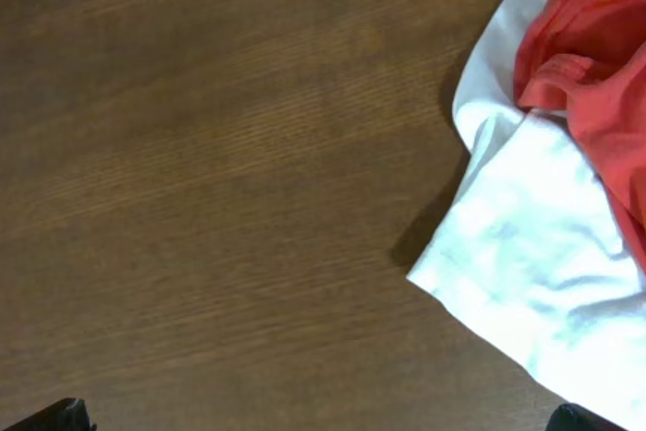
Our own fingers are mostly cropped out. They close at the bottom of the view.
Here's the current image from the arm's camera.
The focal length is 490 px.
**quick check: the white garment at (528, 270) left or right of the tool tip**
Pretty sure it's right.

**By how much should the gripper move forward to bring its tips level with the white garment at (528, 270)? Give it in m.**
Close to 0.138 m.

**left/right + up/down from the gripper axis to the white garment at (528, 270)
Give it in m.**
It's 0.101 m right and 0.036 m down in the gripper's frame.

